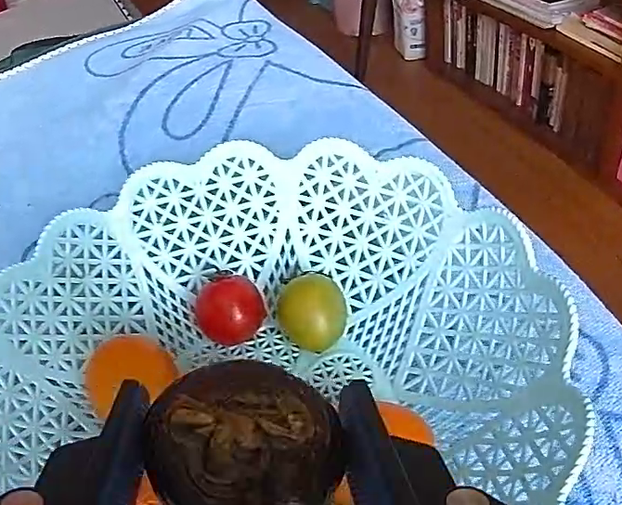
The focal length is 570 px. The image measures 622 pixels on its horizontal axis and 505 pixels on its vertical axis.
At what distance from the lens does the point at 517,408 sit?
17.3cm

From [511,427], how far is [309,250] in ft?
0.38

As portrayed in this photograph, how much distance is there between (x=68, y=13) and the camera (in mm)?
1698

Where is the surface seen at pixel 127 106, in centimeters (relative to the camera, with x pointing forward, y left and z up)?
(37.9, 12.8, 10.4)

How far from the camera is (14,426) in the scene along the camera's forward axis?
0.608ft

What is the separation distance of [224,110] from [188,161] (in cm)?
5.5

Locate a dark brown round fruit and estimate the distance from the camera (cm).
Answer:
[244,454], 9.9 cm

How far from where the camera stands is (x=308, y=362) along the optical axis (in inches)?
8.95

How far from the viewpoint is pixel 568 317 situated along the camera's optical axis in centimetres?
16.6

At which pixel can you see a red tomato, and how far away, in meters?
[230, 307], 0.227 meters

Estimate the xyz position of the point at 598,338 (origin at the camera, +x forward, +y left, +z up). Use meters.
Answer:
(0.233, -0.131, -0.038)

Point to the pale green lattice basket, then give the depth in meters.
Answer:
[488,296], 0.202 meters

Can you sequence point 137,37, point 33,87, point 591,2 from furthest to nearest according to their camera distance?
point 591,2 → point 137,37 → point 33,87

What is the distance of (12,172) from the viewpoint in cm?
35.2

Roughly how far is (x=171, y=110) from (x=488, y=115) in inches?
58.07

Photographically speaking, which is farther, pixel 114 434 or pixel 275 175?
pixel 275 175

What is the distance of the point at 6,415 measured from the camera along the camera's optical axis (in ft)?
0.61

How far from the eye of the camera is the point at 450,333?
21.2 centimetres

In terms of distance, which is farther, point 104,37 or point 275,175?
point 104,37

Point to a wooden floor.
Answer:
[572,185]

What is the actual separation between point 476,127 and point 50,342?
1581mm
